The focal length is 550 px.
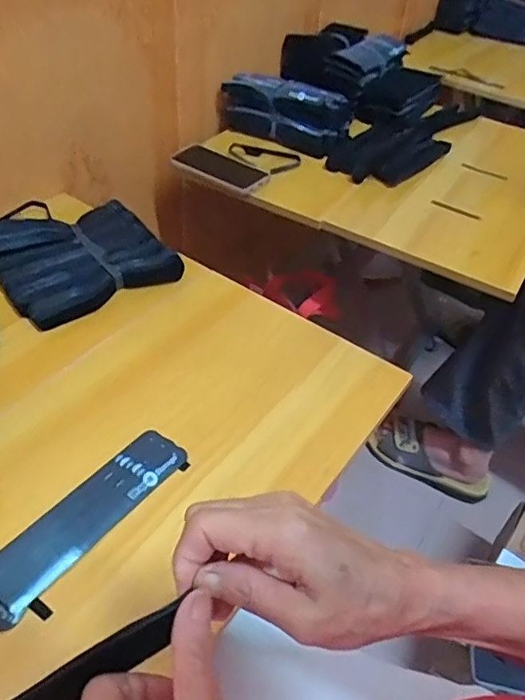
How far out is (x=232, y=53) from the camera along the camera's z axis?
3.786 feet

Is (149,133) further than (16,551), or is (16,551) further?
(149,133)

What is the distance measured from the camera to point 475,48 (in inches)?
65.80

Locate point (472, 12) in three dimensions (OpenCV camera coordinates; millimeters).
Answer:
(608, -977, 1584)

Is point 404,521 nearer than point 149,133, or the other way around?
point 149,133

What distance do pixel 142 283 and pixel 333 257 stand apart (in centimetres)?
63.3

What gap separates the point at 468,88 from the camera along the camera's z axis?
4.485ft

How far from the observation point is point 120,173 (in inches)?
36.31

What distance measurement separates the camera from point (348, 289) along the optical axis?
49.53 inches

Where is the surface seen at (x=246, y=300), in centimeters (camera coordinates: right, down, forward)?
(-2.1, -6.2, 69.0)

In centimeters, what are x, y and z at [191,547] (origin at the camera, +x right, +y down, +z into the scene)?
(-3.3, 9.3, 25.7)

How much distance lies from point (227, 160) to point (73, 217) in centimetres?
29.6

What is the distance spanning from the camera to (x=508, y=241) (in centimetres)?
97.8

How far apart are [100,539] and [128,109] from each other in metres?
0.70

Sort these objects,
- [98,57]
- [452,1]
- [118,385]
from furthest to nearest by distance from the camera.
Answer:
[452,1] > [98,57] > [118,385]

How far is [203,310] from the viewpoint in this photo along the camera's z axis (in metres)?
0.68

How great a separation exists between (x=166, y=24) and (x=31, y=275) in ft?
1.58

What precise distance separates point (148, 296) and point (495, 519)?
792 millimetres

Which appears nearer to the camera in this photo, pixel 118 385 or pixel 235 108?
pixel 118 385

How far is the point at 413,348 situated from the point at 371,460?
0.37 metres

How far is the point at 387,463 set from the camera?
1115 mm

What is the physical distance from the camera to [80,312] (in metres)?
0.65

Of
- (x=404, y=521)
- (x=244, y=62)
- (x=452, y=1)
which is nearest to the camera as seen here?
(x=404, y=521)
